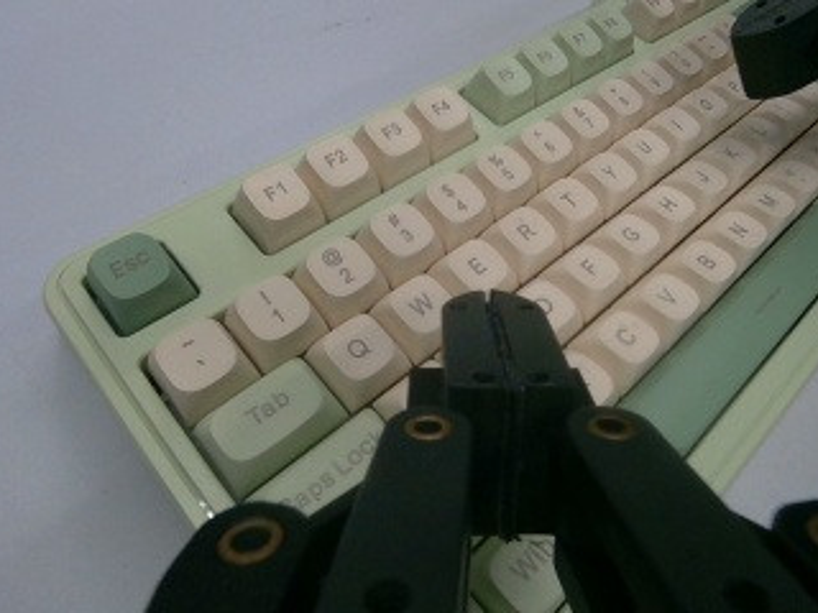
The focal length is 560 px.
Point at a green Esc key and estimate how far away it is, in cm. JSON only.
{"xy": [141, 287], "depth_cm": 12.1}
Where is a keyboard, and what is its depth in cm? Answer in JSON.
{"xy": [581, 180], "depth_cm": 16.5}
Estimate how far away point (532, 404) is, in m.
0.077
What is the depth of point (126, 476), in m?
0.134
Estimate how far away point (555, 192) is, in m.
0.158
